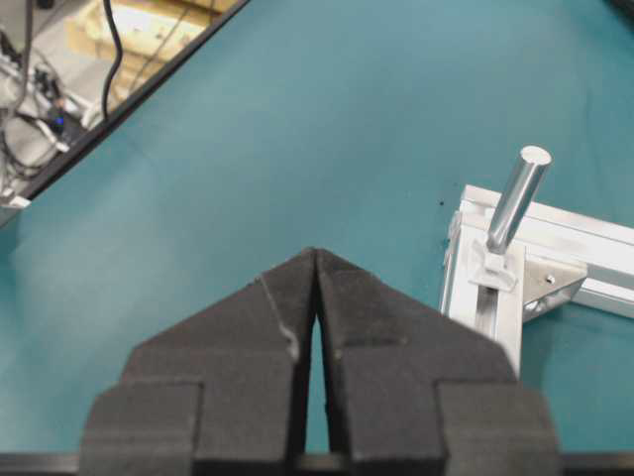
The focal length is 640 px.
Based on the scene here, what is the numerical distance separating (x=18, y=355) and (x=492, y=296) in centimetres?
19.3

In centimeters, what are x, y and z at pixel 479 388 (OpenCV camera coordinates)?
(2.0, 1.7, 7.9)

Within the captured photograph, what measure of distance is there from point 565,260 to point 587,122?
165 mm

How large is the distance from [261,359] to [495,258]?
210 millimetres

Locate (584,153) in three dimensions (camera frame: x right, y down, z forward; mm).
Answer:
(165, -57, 391)

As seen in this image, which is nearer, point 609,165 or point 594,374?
point 594,374

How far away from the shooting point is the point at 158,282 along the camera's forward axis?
0.943ft

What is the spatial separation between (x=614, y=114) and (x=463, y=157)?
128 millimetres

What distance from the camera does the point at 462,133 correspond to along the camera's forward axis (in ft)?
1.275

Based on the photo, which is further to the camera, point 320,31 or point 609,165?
point 320,31

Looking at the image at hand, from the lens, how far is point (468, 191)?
31.0 cm

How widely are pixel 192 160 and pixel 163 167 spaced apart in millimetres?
16

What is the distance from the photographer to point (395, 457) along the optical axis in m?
0.070

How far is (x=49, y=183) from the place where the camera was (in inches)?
12.71

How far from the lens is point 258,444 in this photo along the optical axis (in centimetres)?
7.0

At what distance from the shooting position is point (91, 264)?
0.289 m

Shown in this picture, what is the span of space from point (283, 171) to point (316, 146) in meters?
0.029

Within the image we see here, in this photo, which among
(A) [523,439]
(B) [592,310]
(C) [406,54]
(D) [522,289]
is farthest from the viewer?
(C) [406,54]

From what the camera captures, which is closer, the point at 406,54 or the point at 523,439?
the point at 523,439

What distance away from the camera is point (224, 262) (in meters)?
0.300

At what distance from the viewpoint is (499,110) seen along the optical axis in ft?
1.344

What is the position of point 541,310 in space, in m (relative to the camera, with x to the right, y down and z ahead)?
(0.102, 0.028, 0.286)

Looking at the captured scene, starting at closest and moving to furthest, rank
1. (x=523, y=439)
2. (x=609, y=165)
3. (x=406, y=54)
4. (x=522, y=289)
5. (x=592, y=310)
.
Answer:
(x=523, y=439), (x=522, y=289), (x=592, y=310), (x=609, y=165), (x=406, y=54)
